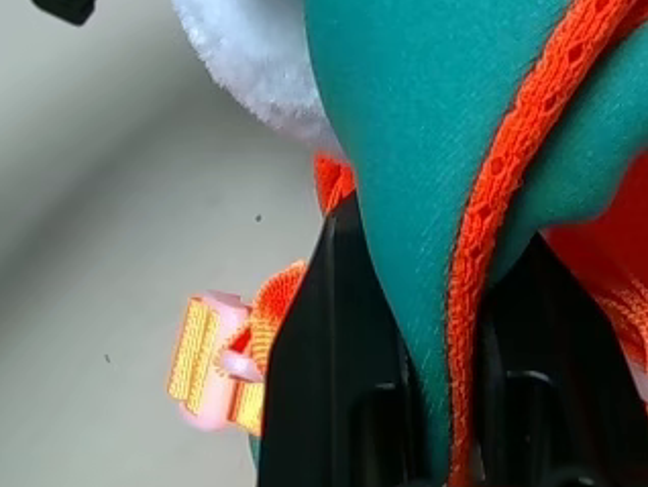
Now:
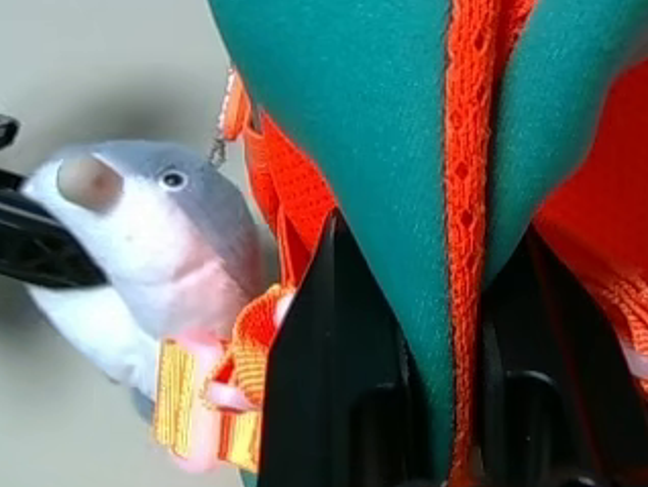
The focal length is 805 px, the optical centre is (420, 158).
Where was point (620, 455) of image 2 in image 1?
on the gripper
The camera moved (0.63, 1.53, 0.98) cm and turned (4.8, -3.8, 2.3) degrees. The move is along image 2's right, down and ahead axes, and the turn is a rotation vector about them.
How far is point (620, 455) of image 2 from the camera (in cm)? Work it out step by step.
In image 1: it moves with the camera, so can't triangulate
Estimated depth ≈ 7.6 cm
